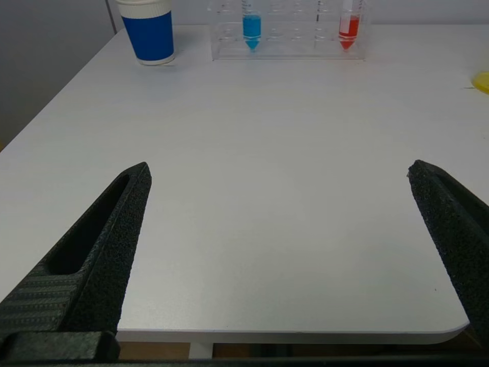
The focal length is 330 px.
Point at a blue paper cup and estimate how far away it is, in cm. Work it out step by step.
Position in the image: (153, 41)
Edges: (128, 33), (171, 30)
Size in the image = √((171 - 128)² + (33 - 30)²) = 43 px
Actual size ≈ 6.3 cm
Depth = focal length · actual size / size in the image = 330 · 6.3 / 43 = 48.3 cm
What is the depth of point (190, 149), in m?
0.350
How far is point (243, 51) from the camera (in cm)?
53.6
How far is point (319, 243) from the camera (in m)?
0.258
